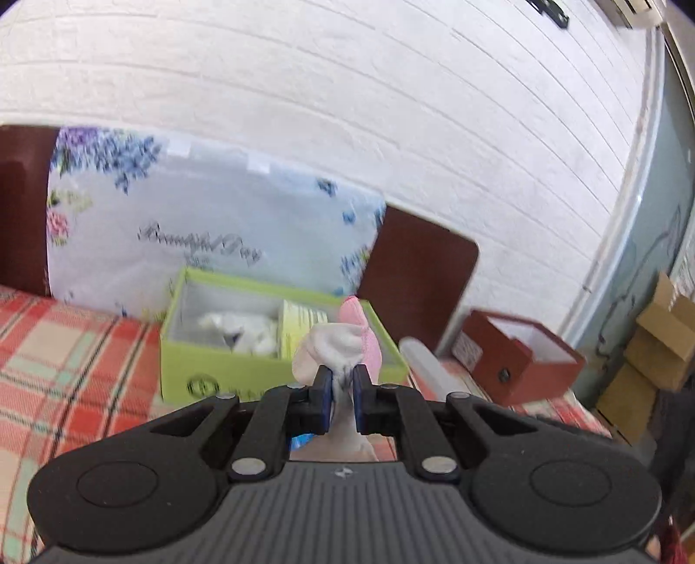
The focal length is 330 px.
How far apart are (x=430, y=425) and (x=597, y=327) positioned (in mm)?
1144

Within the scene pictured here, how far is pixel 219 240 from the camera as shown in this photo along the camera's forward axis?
15.65 inches

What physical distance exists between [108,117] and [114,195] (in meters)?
0.111

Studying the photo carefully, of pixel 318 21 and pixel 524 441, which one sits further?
pixel 318 21

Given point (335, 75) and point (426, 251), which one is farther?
point (426, 251)

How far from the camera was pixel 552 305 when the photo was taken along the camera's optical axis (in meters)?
0.722

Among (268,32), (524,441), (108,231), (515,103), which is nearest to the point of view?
(524,441)

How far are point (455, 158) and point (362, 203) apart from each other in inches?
7.15

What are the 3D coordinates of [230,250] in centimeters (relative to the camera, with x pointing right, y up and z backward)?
(-14.8, 5.7, -40.9)

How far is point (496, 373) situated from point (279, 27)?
641 millimetres

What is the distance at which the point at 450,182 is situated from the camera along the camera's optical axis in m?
0.483

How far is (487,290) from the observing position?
2.025 ft

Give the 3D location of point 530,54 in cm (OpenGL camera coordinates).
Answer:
(35.2, 44.9, -39.9)

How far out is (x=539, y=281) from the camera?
0.663 m

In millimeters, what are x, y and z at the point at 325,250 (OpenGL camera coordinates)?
(-24, 61, -450)

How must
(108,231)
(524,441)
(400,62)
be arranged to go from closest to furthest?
(524,441) < (108,231) < (400,62)

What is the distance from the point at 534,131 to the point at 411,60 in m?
0.289

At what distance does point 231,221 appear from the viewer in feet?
1.287

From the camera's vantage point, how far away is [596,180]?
0.581m

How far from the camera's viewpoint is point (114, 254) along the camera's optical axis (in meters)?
0.358

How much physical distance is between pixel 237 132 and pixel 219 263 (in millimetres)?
175

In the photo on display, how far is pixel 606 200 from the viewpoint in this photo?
62.4cm

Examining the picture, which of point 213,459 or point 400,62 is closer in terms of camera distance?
point 213,459
